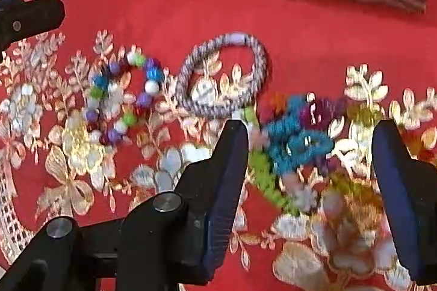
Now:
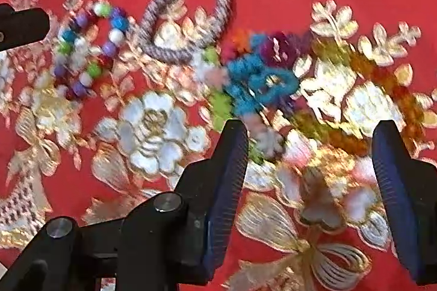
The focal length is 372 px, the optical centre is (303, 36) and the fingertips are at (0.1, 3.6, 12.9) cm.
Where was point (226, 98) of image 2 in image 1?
[265, 157]
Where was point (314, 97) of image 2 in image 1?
[347, 157]
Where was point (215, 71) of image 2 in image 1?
[254, 131]
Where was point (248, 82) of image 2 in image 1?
[287, 143]
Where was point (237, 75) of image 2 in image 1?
[276, 136]
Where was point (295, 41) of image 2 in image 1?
[330, 104]
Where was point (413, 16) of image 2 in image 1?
out of view
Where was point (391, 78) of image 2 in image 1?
[418, 141]
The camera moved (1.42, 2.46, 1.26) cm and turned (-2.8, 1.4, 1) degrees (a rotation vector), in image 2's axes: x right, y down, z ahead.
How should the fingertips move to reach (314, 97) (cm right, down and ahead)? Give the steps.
In image 1: (347, 157)
Lens distortion: too large to triangulate
Estimated depth ≈ 18.1 cm
Right of the camera = (x − centre x) × depth / focal length = (314 − 303) × 18.1 / 372 = 0.5 cm
Down from the camera = (y − centre y) × depth / focal length = (97 − 36) × 18.1 / 372 = 3.0 cm
Offset = (right, down, depth) − fingertips = (0.5, 3.0, 18.1) − (0.1, 3.6, 12.9) = (0.4, -0.6, 5.2) cm
If I closed now, would that point be between the fingertips? no
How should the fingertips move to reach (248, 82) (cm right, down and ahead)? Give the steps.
In image 1: (287, 143)
Lens distortion: small
With the camera's turn undone = (287, 143) rotated by (2.8, -1.4, -1) degrees = (280, 124)
Disparity in y = 124 − 82 = 42 px
Pixels from centre = 124 − 36 = 88 px
Depth = (focal length × move down − pixels from centre × move ahead) / disparity = (372 × 2.46 − 88 × 1.26) / 42 = (915.12 − 110.88) / 42 = 804.24 / 42 = 19.1 cm
Right of the camera = (x − centre x) × depth / focal length = (248 − 303) × 19.1 / 372 = -2.8 cm
Down from the camera = (y − centre y) × depth / focal length = (82 − 36) × 19.1 / 372 = 2.4 cm
Offset = (right, down, depth) − fingertips = (-2.8, 2.4, 19.1) − (0.1, 3.6, 12.9) = (-2.9, -1.2, 6.2) cm
If I closed now, would that point be between the fingertips? no
